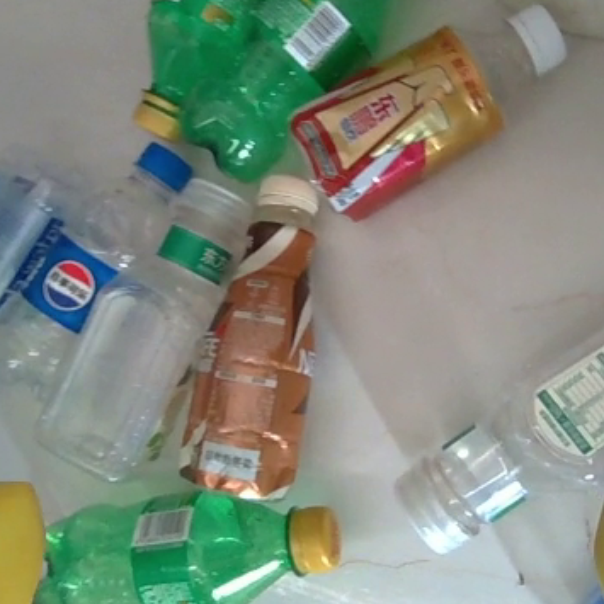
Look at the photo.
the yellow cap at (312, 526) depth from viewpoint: 313 mm
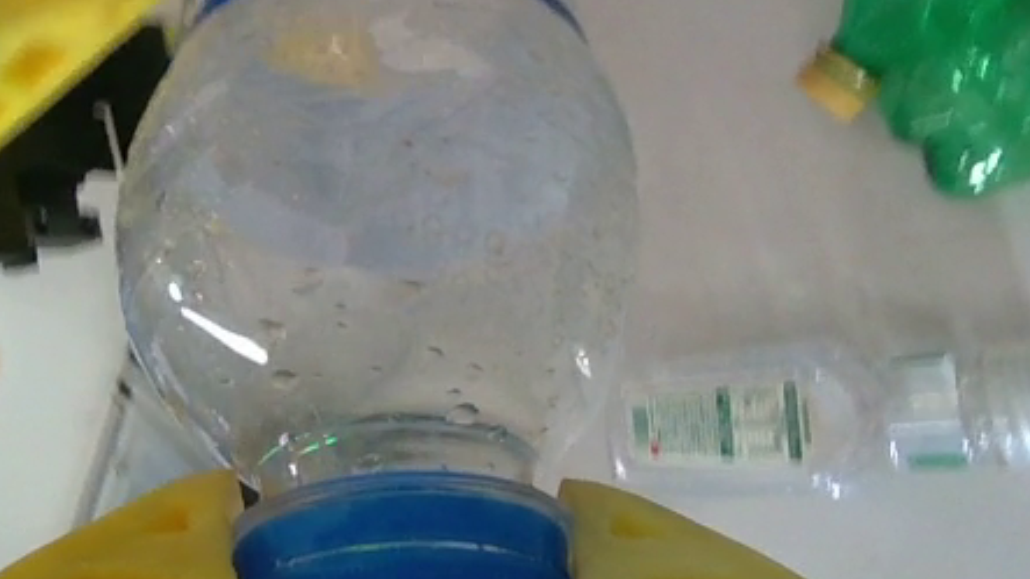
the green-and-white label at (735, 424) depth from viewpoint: 355 mm
